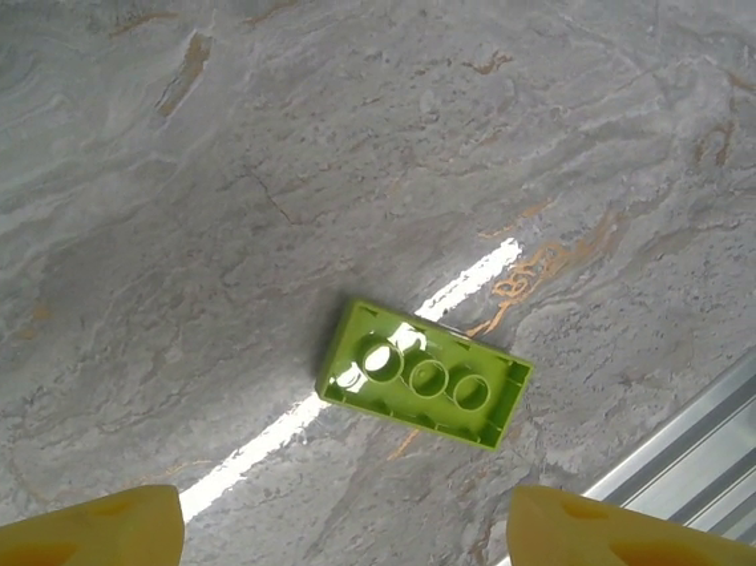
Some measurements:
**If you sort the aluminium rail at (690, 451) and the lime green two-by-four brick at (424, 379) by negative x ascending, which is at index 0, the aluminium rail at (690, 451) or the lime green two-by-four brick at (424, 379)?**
the aluminium rail

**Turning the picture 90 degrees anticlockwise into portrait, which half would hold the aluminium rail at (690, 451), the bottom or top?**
top

